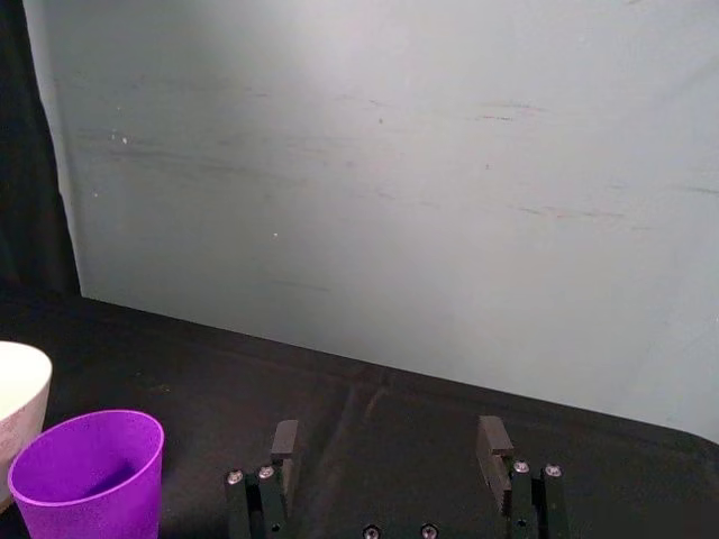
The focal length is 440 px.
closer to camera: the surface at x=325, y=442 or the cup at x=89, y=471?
The cup at x=89, y=471 is closest.
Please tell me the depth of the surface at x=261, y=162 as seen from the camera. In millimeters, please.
The depth is 760 mm.
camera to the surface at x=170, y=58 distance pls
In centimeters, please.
The camera is 75.7 cm from the surface at x=170, y=58.
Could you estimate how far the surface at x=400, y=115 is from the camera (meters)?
The depth is 0.671 m.
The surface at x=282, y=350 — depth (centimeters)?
47.9 cm or so.
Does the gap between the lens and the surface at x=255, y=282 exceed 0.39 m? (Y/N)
Y
